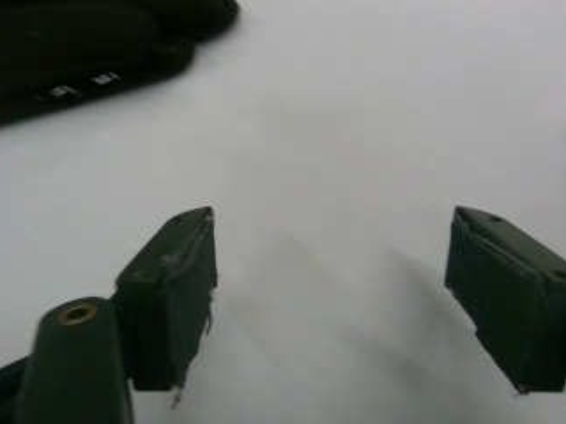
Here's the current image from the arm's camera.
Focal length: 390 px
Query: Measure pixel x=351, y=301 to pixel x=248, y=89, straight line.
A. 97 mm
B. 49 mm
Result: A
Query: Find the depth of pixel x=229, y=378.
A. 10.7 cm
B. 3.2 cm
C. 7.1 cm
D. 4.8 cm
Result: A
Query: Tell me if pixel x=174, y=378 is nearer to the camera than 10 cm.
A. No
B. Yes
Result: B
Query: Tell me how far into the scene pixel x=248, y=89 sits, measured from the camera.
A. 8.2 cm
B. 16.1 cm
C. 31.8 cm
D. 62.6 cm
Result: B
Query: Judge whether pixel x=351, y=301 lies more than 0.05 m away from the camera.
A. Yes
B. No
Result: A
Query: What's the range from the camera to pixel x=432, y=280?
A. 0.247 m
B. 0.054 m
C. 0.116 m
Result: C
